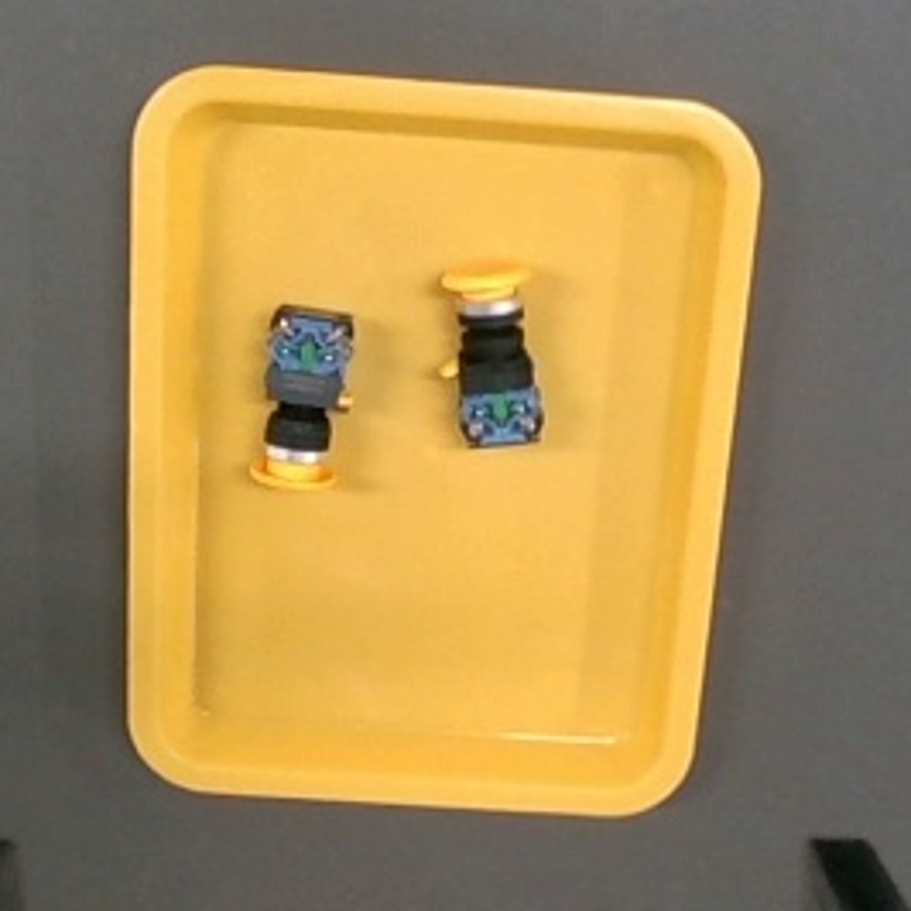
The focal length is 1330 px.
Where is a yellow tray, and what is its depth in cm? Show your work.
Position in the image: (470, 628)
Edges: (407, 804), (452, 86)
Size in pixels = √((452 − 407)² + (804 − 86)²) = 719 px
True size ≈ 33.3 cm
Distance = focal length × true size / size in pixels = 1330 × 33.3 / 719 = 61.6 cm
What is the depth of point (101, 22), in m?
0.574
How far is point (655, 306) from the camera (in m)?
0.601
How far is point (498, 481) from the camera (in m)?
0.620
